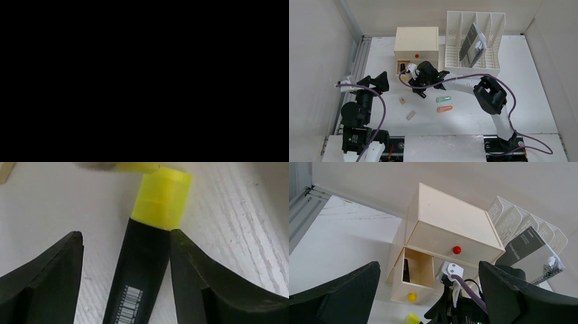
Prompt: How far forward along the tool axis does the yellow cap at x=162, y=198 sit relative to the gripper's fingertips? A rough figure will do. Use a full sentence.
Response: The forward offset of the yellow cap at x=162, y=198 from the gripper's fingertips along the tool axis is 1 inch.

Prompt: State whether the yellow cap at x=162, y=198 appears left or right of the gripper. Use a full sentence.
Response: With the gripper as reference, the yellow cap at x=162, y=198 sits to the right.

